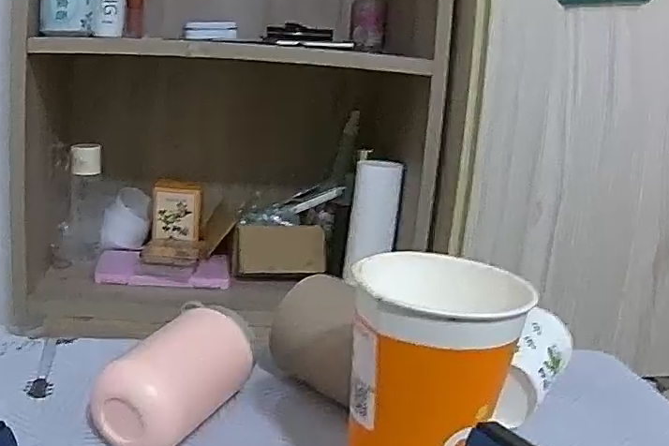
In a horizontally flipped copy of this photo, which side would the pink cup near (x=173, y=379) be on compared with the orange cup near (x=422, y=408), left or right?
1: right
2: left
1
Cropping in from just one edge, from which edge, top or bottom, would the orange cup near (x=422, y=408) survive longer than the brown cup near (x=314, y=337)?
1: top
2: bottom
1
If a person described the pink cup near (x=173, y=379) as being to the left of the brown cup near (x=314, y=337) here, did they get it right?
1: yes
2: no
1
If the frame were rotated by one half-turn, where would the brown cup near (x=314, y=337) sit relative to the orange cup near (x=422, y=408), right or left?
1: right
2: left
1
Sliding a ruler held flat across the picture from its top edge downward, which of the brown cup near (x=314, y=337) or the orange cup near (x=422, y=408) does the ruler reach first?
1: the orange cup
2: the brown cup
2
